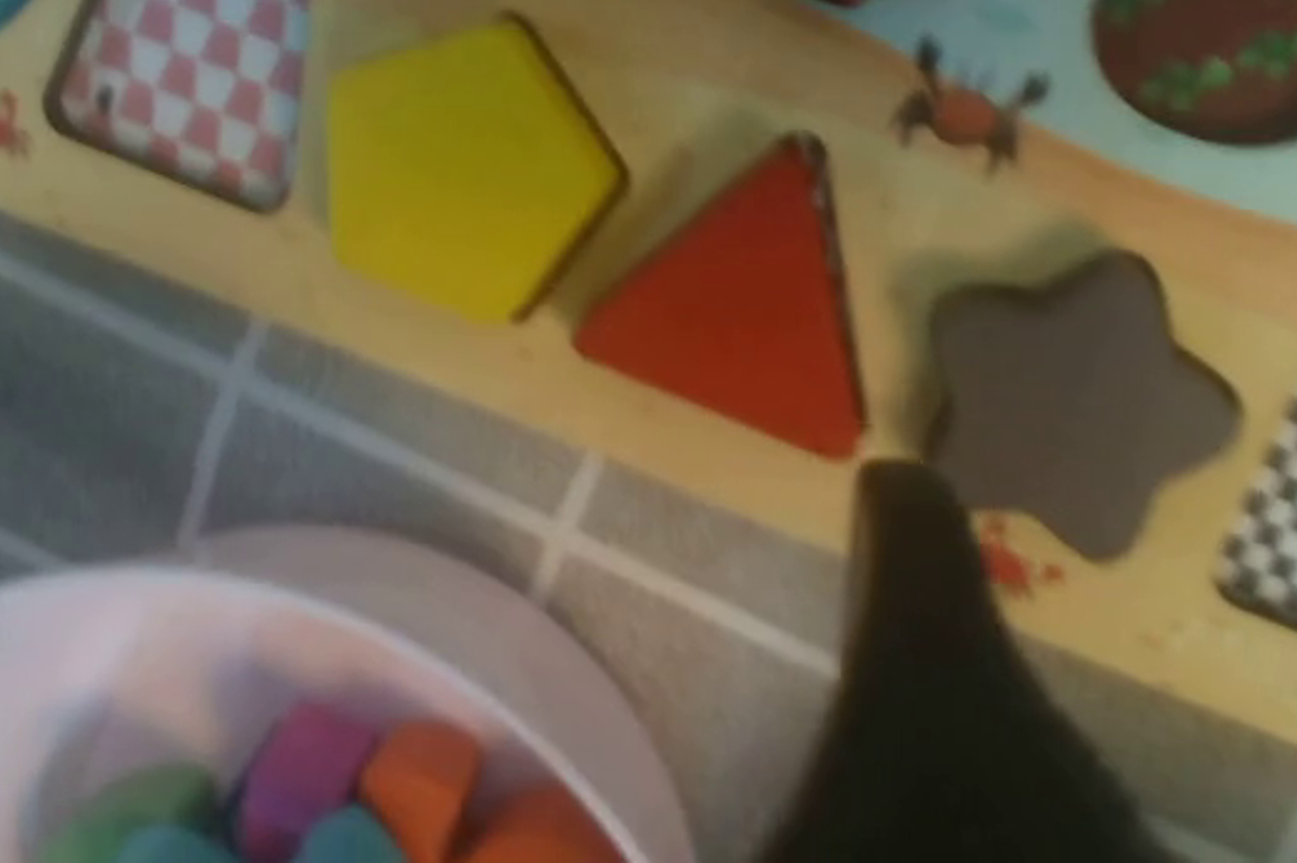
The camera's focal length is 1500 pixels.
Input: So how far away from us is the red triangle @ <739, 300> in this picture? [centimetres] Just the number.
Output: 18.3
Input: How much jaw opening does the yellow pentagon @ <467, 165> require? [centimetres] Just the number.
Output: 3.6
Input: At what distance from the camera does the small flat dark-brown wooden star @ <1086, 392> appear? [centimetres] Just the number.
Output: 17.5
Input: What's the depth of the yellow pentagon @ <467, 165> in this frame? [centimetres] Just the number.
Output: 18.6
